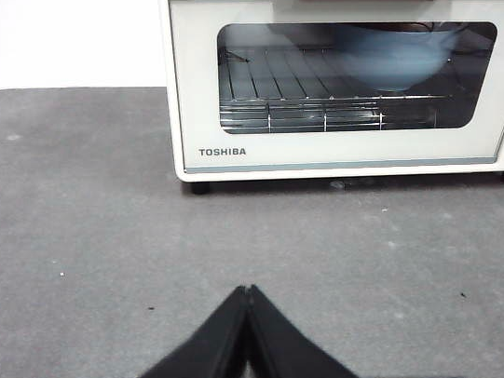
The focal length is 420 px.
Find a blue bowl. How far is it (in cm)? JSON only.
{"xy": [387, 60], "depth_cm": 34.3}
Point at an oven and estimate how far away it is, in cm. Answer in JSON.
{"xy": [403, 74], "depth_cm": 35.1}
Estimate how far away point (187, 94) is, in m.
0.342
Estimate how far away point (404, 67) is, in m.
0.348
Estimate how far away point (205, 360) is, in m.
0.086
